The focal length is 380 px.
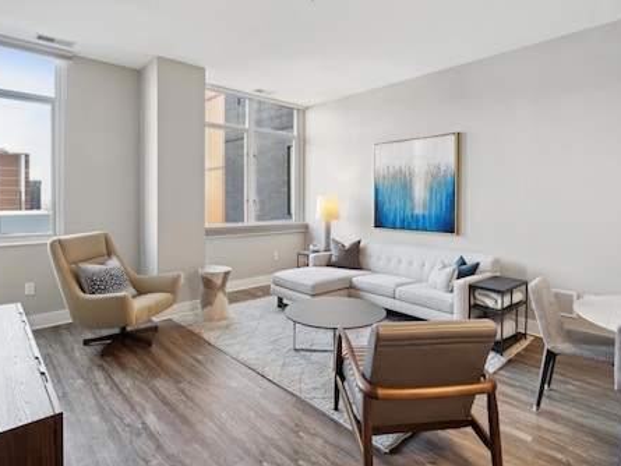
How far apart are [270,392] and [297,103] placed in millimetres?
4518

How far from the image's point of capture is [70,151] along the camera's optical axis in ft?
13.2

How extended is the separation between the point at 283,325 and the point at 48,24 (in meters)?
3.54

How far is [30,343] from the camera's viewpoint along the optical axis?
2109 mm

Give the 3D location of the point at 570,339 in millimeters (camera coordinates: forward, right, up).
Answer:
(2428, 1647, -669)

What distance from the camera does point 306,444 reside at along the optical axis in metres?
2.17

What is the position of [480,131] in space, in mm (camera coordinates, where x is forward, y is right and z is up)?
(4035, 1861, 1113)

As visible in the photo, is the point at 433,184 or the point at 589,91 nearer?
the point at 589,91

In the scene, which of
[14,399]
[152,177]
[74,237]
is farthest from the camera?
[152,177]

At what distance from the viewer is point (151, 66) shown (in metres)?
4.14

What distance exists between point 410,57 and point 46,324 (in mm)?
4709

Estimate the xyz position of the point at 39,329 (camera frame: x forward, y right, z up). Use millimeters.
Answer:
(3892, -2702, -954)

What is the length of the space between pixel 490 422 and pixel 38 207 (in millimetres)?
4393

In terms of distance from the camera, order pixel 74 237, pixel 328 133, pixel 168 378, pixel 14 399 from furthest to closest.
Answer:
pixel 328 133, pixel 74 237, pixel 168 378, pixel 14 399

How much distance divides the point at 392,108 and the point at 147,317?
376 centimetres

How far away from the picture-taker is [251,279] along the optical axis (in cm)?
568

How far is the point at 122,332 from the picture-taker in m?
3.50

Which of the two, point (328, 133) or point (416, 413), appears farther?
point (328, 133)

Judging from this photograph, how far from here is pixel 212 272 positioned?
4073mm

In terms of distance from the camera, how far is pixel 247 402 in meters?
2.61

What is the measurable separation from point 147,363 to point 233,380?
795mm

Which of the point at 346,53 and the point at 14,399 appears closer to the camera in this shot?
the point at 14,399

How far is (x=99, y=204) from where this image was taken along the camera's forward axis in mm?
4261
